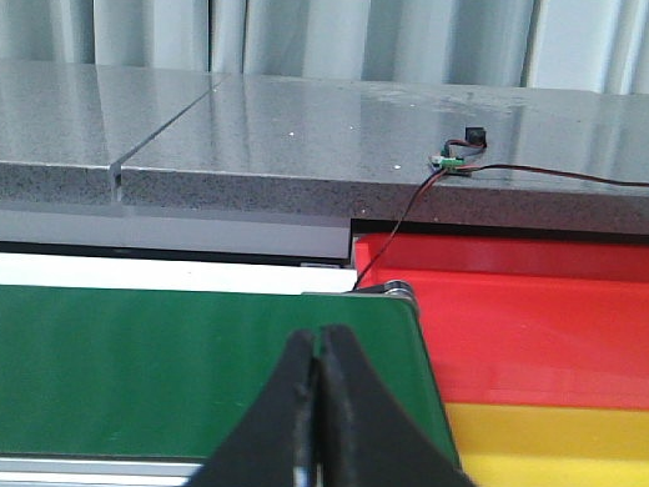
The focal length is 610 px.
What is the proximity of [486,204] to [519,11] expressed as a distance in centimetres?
75.2

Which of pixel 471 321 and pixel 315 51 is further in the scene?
pixel 315 51

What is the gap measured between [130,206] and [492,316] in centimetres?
34.9

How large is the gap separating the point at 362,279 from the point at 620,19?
927 millimetres

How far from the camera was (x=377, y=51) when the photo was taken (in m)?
1.223

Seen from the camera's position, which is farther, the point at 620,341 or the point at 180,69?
the point at 180,69

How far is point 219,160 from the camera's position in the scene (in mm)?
604

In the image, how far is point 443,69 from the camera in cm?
119.8

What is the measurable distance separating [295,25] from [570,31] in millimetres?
531

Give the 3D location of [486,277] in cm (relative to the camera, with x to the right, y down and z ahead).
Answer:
(15.7, 3.3, 60.3)

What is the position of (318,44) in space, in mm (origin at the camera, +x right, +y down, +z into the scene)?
(-11, -401, 1220)

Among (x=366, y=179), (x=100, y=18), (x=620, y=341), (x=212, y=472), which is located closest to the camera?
(x=212, y=472)

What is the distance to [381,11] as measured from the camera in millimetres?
1187

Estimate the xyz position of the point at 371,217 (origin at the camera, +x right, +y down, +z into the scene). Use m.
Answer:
(0.044, -0.024, 0.578)

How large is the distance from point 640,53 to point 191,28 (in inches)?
33.64

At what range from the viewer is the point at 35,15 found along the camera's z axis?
3.943 ft

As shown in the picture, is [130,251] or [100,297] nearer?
[100,297]

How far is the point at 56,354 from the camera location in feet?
1.123

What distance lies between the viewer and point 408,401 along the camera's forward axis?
0.319 metres

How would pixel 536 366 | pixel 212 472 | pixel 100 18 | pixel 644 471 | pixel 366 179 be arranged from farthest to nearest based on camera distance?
pixel 100 18 > pixel 366 179 > pixel 536 366 > pixel 644 471 > pixel 212 472

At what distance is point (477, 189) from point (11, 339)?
39.5 cm

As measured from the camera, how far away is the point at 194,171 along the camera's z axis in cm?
56.5

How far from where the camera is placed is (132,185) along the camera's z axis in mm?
569
